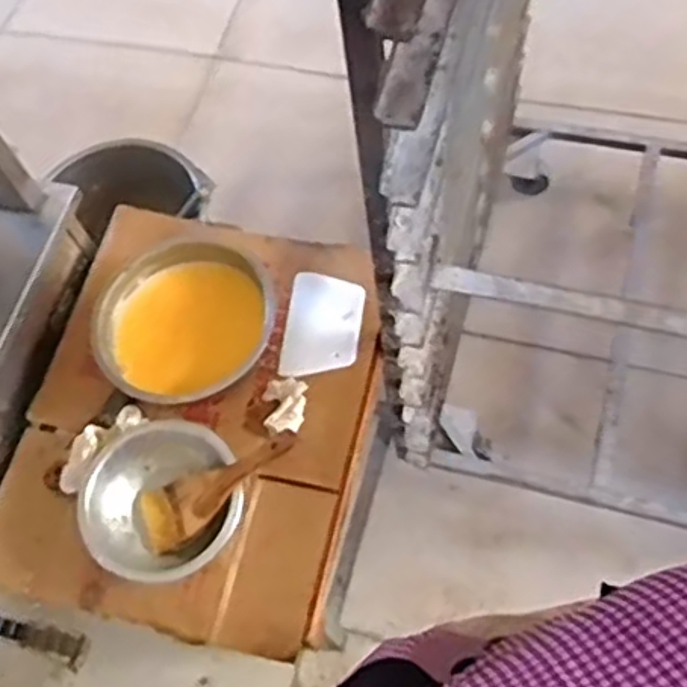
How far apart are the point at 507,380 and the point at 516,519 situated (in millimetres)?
267

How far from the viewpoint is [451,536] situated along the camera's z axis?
154.4 cm

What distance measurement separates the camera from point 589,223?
1.770 meters

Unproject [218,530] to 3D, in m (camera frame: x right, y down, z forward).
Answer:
(-0.146, 0.218, 1.006)

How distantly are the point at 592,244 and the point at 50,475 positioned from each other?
118.2 cm

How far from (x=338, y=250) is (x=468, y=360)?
1.864 ft

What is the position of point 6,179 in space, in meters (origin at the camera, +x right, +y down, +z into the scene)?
(-0.415, -0.202, 1.044)

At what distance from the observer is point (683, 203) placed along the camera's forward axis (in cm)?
176.1

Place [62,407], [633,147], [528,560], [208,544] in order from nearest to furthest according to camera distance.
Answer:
[208,544] → [62,407] → [528,560] → [633,147]

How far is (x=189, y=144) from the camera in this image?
2007mm

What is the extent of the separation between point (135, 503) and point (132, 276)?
0.285 meters

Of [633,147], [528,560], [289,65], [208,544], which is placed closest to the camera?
[208,544]

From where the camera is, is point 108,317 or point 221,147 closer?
point 108,317

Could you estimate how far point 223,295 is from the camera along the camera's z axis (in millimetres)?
1080

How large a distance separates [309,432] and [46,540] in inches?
13.58

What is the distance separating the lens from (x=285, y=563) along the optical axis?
41.08 inches

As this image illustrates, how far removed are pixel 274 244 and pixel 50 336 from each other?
33.0 cm

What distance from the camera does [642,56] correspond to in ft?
6.259

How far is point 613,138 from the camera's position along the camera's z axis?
1.767 m

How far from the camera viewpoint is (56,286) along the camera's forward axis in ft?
3.823

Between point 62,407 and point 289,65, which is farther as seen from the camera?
point 289,65

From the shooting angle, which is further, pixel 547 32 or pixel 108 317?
pixel 547 32

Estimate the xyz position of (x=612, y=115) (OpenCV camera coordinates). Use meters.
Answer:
(0.626, -0.531, 2.010)
